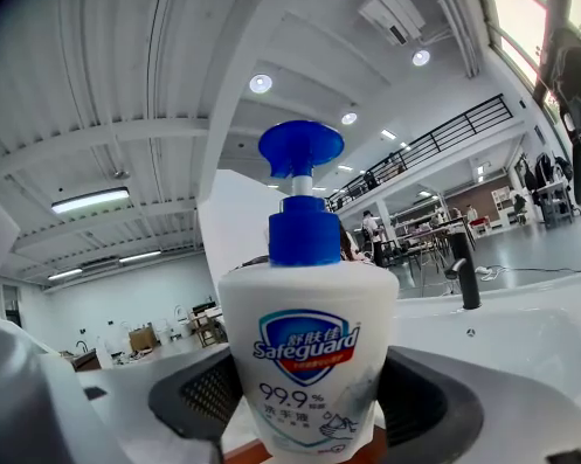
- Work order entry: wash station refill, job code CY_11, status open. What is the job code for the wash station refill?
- The job code for the wash station refill is CY_11.
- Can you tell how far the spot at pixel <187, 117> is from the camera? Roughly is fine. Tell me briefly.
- Somewhere near 1.7 m.
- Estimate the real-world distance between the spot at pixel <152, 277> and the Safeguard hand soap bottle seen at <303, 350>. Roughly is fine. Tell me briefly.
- Close to 6.4 m.
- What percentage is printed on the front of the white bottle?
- 99.9%
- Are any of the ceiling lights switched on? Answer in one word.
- Yes
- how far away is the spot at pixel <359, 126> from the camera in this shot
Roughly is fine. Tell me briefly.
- Around 6.3 m.
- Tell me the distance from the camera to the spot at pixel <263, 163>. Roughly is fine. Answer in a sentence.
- Its depth is about 7.7 m.
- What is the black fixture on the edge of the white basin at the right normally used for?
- It is a faucet, used for running water into the basin.
